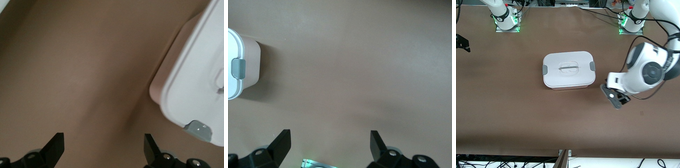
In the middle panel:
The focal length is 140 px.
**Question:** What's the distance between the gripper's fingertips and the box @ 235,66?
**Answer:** My estimate: 43.3 cm.

